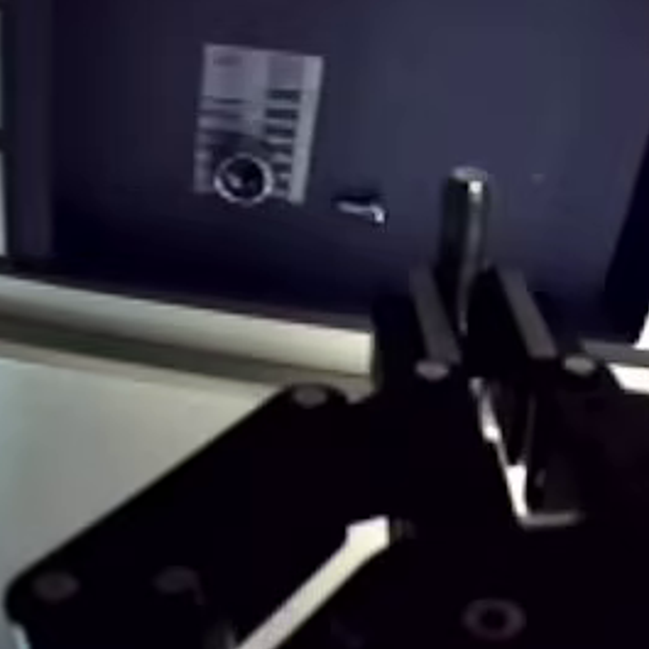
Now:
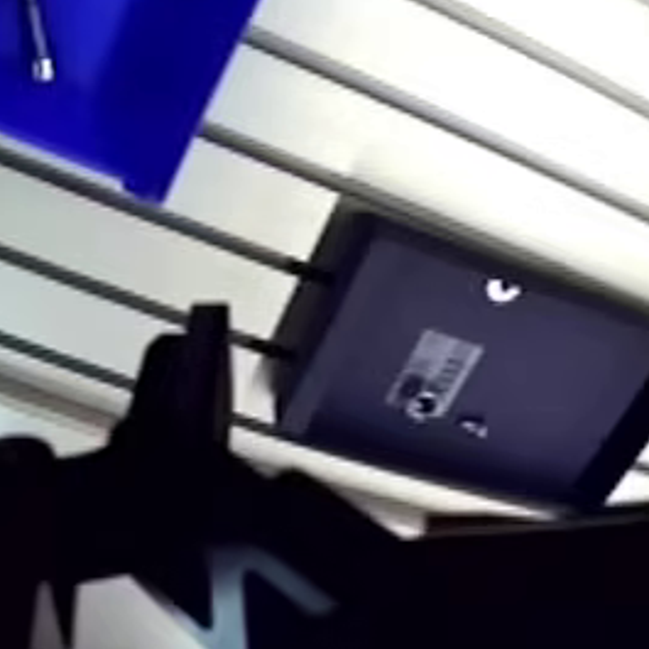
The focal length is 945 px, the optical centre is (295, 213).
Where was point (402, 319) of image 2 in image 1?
[159, 34]
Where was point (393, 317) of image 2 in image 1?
[136, 33]
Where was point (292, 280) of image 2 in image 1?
out of view
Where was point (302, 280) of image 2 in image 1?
out of view
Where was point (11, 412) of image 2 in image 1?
out of view
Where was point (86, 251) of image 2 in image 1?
out of view
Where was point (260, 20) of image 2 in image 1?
out of view
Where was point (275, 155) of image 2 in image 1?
out of view
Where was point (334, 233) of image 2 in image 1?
out of view
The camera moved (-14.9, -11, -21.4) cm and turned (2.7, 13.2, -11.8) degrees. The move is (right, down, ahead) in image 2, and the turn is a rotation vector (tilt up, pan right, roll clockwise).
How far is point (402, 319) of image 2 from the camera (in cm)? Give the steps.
Same point in image 1: (159, 34)
Lens distortion: small
Without the rotation = (159, 34) rotated by (-2.7, -13.2, 11.8) degrees = (-33, 22)
Shift in x = -33 − 402 = -435 px
Pixels from centre = -33 − 295 = -328 px
Depth = (focal length × move right − pixels from centre × move ahead) ÷ shift = (945 × (-14.9) − (-328) × (-21.4)) ÷ (-435) = (-14080.5 − 7019.2) ÷ (-435) = -21099.7 ÷ (-435) = 48.5 cm
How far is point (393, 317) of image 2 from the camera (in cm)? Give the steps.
Same point in image 1: (136, 33)
Lens distortion: small
Without the rotation = (136, 33) rotated by (-2.7, -13.2, 11.8) degrees = (-58, 15)
Shift in x = -58 − 393 = -451 px
Pixels from centre = -58 − 295 = -353 px
Depth = (focal length × move right − pixels from centre × move ahead) ÷ shift = (945 × (-14.9) − (-353) × (-21.4)) ÷ (-451) = (-14080.5 − 7554.2) ÷ (-451) = -21634.7 ÷ (-451) = 48.0 cm
